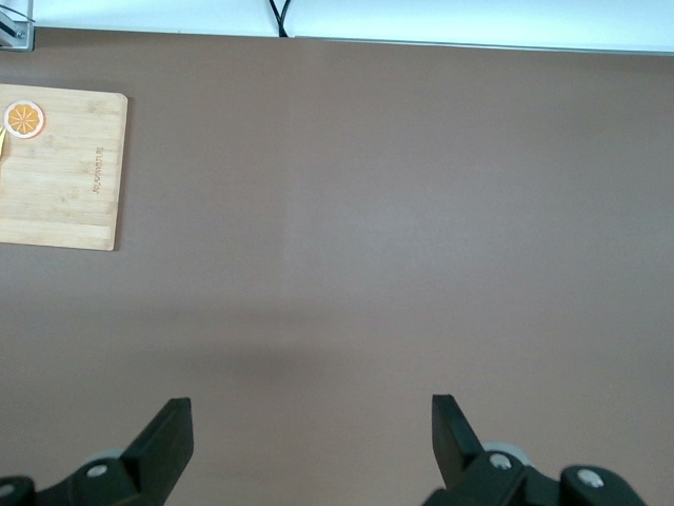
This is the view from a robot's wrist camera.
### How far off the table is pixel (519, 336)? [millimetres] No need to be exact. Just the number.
0

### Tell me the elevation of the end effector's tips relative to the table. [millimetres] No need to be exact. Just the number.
453

